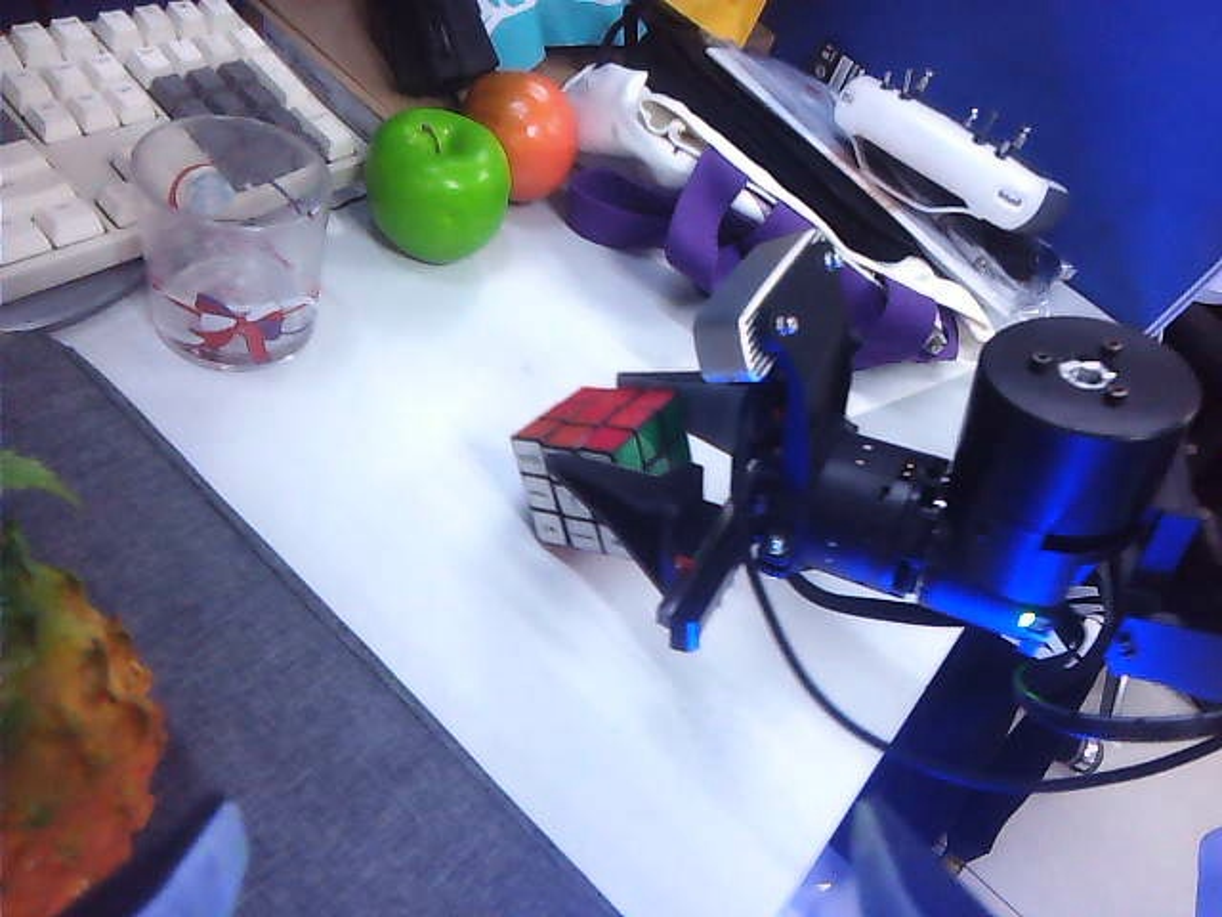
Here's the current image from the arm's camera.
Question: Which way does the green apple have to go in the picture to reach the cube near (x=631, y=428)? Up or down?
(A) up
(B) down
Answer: B

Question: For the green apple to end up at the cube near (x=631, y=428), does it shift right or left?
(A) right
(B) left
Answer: A

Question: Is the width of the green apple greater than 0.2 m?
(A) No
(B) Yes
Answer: A

